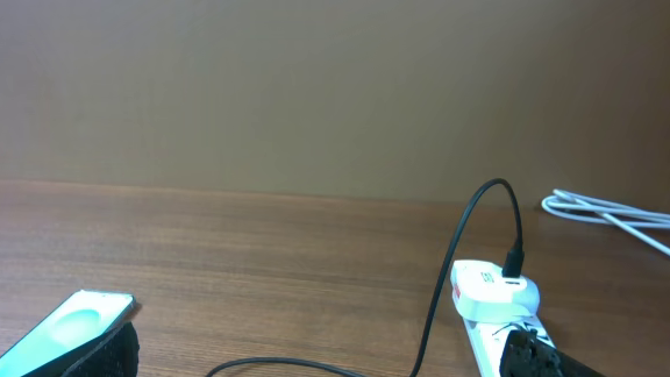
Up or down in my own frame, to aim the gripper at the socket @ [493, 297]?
down
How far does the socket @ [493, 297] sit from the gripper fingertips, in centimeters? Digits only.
28.0
